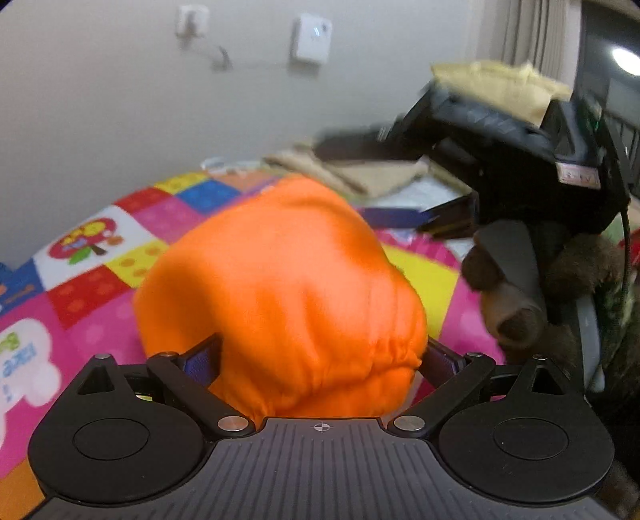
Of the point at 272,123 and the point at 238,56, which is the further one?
the point at 272,123

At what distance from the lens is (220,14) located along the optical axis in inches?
22.15

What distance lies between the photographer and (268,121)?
2.792ft

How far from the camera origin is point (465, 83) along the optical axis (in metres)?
0.629

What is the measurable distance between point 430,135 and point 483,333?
0.249 m

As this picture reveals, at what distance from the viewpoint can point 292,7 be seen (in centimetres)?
65.8

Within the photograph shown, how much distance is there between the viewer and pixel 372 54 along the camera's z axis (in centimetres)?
91.5

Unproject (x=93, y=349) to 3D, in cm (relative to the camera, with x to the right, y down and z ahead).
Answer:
(-20.0, 7.6, 19.9)

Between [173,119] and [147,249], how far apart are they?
0.509 m

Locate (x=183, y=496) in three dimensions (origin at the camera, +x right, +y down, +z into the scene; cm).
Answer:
(-2.4, 4.1, 3.6)

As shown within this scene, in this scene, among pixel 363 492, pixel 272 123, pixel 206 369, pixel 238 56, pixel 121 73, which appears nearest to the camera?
pixel 363 492

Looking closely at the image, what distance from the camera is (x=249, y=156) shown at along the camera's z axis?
87.5cm

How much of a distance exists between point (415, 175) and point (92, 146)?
84.4 centimetres

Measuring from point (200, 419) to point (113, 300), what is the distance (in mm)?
265

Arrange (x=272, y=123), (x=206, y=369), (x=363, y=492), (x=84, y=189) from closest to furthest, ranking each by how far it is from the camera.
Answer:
(x=363, y=492) → (x=206, y=369) → (x=84, y=189) → (x=272, y=123)

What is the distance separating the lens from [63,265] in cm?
28.6

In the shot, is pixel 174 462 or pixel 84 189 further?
pixel 84 189

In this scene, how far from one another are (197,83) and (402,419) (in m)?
0.860

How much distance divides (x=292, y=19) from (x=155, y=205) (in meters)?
0.710

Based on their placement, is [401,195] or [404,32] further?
[404,32]

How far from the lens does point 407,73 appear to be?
3.470 feet

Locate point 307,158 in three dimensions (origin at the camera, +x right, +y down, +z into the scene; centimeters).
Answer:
(-3.0, -23.2, 63.8)

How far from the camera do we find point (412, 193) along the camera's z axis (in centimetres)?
65.5
